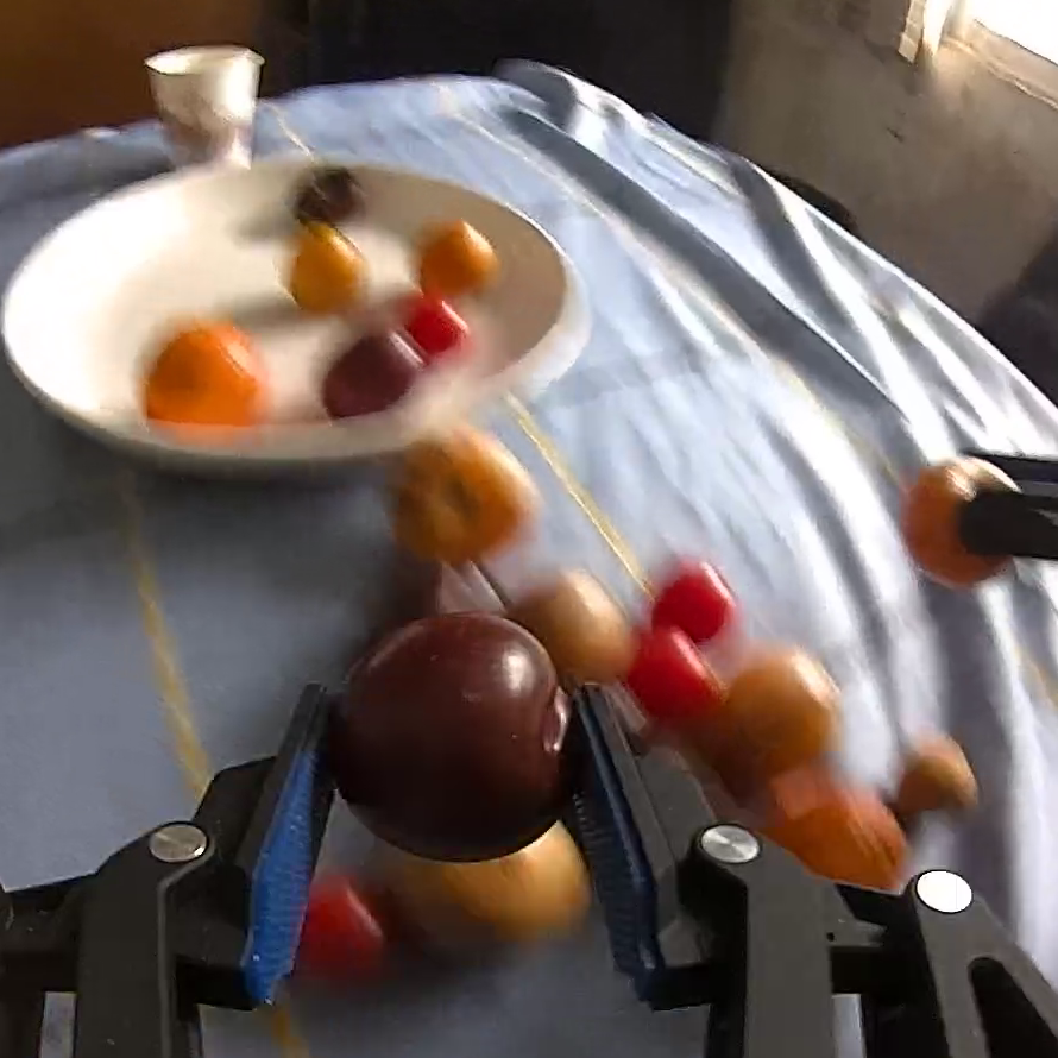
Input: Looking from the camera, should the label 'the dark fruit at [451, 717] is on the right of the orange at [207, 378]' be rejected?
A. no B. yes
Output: A. no
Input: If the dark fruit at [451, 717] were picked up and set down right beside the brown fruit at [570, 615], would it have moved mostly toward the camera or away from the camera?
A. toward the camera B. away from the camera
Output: B. away from the camera
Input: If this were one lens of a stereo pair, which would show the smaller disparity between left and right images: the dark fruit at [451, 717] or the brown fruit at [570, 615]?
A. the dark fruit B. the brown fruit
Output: B. the brown fruit
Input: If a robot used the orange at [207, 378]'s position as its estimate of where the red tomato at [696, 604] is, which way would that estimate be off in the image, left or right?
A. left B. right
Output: A. left
